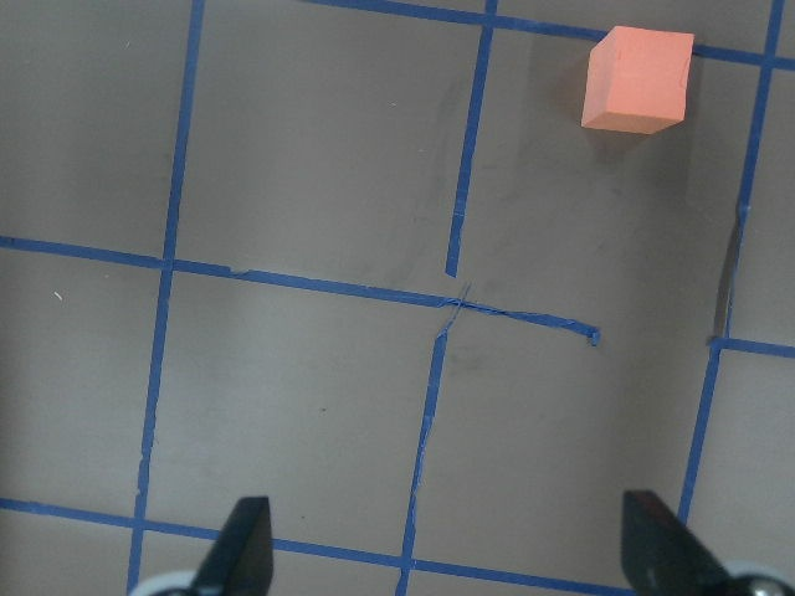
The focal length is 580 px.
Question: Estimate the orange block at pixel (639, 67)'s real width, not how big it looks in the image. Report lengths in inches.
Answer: 3.0 inches

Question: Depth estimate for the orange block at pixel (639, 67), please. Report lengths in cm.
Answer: 42.0 centimeters

